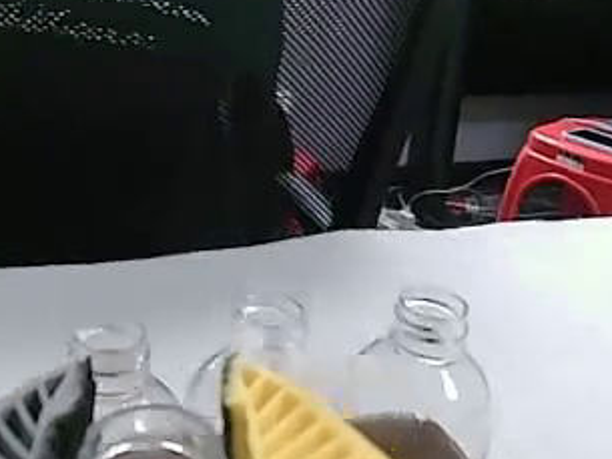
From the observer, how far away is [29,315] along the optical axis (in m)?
0.436

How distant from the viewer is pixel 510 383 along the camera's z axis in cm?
42.0

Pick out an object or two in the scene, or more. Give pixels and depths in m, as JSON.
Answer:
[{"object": "black chair", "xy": [43, 75], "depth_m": 0.568}]

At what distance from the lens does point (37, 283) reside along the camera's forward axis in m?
0.461

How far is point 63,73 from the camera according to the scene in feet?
1.870

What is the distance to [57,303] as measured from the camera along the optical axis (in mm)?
448

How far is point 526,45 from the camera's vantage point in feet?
6.743
